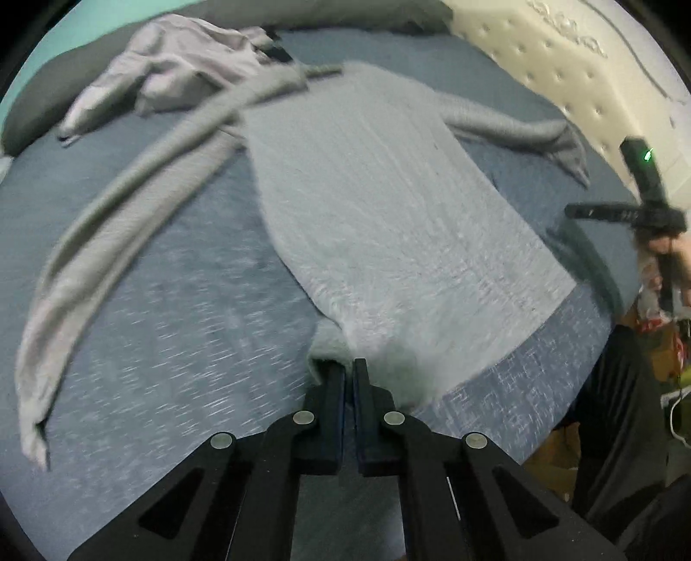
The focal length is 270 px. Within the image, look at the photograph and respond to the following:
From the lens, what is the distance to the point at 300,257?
0.244 metres

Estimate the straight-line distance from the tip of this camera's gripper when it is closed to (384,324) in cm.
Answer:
9.4

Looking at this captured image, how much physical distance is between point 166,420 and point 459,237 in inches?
13.33

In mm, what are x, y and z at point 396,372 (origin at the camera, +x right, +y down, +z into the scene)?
(41, 63, 206)

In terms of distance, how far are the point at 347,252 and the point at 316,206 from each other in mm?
62

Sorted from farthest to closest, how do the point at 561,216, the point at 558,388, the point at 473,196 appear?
the point at 561,216 > the point at 473,196 > the point at 558,388

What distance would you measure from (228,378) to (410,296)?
0.172 meters

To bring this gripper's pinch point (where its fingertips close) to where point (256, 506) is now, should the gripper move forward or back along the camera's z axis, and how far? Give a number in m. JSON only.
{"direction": "back", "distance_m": 0.088}

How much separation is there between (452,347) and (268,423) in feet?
0.549

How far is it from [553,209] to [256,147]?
0.490 m

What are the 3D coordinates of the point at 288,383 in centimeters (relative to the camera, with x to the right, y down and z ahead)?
(-4.6, 7.2, 20.2)

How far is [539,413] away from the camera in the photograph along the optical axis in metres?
0.215

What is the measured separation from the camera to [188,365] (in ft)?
0.640

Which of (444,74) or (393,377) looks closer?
(393,377)

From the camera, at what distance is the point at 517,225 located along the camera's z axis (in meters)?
0.288

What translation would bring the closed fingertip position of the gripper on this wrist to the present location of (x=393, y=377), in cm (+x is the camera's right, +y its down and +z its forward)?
(3.8, 3.2, 7.5)

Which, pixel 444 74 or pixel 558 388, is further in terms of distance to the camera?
pixel 444 74

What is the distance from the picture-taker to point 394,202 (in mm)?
274

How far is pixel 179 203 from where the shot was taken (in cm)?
25.1

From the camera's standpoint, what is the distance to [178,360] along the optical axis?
0.195 meters

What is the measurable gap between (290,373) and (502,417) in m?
0.208

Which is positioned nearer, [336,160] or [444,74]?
[336,160]

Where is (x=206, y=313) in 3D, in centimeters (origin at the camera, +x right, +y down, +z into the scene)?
(-12.6, 1.7, 21.7)

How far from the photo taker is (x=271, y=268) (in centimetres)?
24.5

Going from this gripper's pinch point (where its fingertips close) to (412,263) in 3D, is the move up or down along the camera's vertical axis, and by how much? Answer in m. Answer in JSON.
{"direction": "up", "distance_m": 0.063}

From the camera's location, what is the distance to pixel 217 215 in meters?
0.255

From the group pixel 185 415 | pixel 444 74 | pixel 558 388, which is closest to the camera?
pixel 185 415
